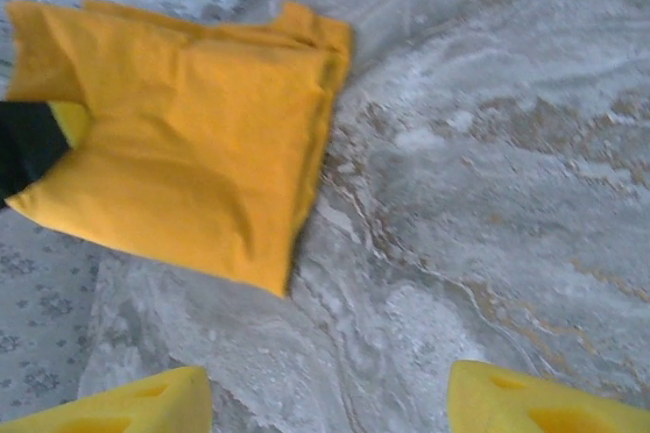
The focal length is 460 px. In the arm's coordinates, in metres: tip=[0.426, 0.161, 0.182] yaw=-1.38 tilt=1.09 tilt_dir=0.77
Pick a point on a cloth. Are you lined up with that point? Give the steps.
Cloth: at (191, 172)
Going straight down, the gripper lands at: (594, 389)
Gap right in the picture ≈ -0.230 m
Gap up in the picture ≈ 0.167 m
Picture right, in the arm's axes = (cos(yaw), sin(yaw)) = (cos(-1.38), sin(-1.38)) = (0.190, -0.982)
Picture up, in the arm's axes = (-sin(yaw), cos(yaw)) = (0.982, 0.190)
Move = gap right · picture right + gap up · picture up = -0.230 · (0.190, -0.982) + 0.167 · (0.982, 0.190) = (0.120, 0.258) m
Goal = tip + move = (0.426, 0.161) + (0.120, 0.258) = (0.546, 0.419) m
Length of the move = √(0.120² + 0.258²) = 0.285 m
Lined up (within 0.02 m)? 0.285 ≥ 0.02, so no
